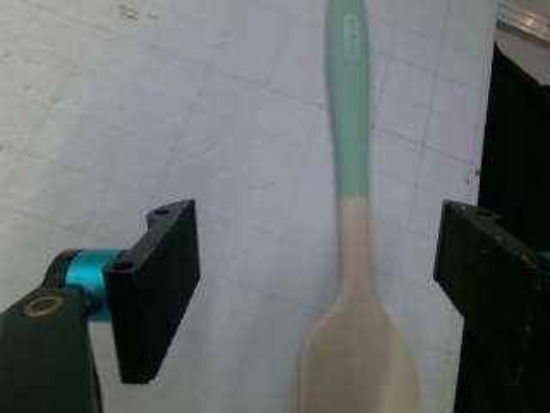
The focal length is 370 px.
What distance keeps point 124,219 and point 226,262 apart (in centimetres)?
3.8

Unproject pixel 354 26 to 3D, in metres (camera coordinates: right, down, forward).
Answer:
(0.037, -0.084, 0.173)

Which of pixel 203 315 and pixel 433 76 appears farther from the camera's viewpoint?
pixel 433 76

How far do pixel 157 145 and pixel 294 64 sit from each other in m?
0.068

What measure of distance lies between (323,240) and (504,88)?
9.15 inches

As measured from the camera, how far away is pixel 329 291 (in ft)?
0.440

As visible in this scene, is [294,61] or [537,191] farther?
[537,191]

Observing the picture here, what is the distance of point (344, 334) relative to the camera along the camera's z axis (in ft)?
0.421

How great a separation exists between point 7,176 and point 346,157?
12.1cm

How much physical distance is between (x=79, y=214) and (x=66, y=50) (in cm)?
6.7

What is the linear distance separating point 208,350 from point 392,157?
0.103 meters

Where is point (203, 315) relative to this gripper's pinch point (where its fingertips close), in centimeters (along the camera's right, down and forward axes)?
(-3.6, 2.9, 1.2)

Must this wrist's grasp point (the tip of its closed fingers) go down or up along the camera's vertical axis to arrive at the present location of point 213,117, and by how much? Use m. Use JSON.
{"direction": "up", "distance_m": 0.042}

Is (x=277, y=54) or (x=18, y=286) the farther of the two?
(x=277, y=54)

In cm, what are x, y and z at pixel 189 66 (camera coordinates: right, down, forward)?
(-3.5, -5.7, 15.3)

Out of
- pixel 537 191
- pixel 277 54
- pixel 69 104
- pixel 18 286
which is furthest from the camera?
pixel 537 191

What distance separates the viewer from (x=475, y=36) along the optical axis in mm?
184

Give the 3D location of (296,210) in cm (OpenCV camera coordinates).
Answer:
(0.8, 0.2, 14.1)

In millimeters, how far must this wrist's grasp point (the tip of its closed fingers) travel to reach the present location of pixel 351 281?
33

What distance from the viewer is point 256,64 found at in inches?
6.22

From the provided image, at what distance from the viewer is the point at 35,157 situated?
0.131 metres

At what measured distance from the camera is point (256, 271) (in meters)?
0.132

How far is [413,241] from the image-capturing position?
0.145 metres

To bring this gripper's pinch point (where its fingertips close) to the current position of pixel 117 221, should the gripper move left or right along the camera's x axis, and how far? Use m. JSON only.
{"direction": "left", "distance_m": 0.066}

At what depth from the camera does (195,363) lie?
4.72 inches

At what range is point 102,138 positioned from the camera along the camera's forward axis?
138 millimetres

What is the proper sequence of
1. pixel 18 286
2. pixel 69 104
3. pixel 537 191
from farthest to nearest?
pixel 537 191 > pixel 69 104 > pixel 18 286
